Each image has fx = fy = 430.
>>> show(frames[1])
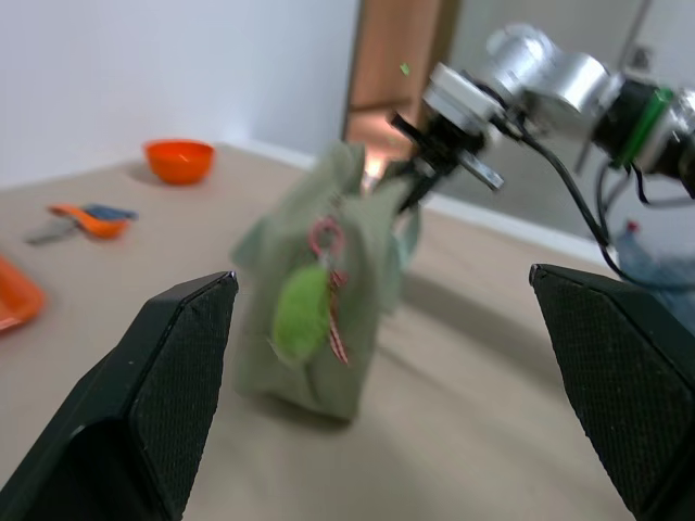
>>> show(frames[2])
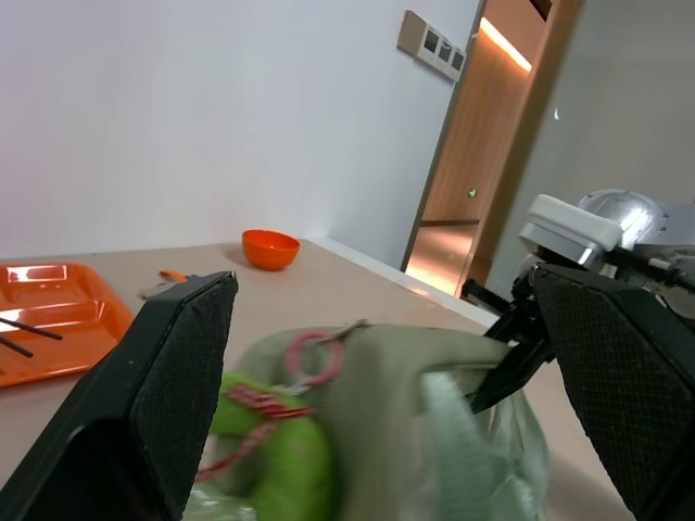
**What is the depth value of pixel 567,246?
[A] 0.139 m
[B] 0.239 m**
B

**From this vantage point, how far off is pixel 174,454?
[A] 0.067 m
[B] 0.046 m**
A

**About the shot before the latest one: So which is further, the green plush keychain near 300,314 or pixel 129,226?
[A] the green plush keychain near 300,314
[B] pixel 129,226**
B

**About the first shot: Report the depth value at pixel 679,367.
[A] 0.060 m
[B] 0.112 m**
A

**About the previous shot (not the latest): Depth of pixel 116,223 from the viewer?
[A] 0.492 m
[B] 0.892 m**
A

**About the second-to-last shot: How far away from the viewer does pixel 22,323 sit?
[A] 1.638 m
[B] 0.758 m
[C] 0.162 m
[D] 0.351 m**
D

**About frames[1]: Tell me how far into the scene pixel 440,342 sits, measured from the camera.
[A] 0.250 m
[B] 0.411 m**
B

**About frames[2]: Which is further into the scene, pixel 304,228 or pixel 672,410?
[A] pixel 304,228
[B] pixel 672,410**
A

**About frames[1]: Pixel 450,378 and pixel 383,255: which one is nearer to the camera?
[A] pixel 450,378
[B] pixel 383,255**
B

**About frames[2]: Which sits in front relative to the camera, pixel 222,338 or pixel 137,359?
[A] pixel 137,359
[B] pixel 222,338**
A

